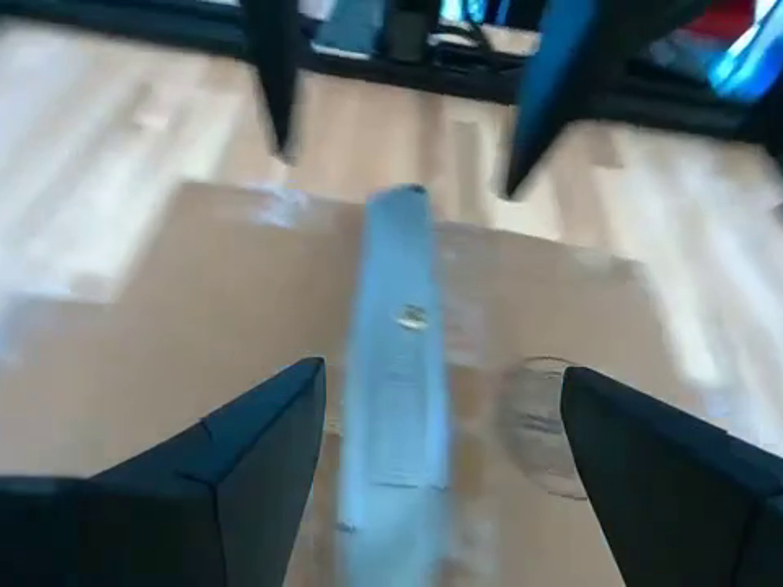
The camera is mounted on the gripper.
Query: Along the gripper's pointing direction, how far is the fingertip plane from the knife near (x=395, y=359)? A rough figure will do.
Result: Around 0.04 m forward.
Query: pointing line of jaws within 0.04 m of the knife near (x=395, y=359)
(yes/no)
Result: yes
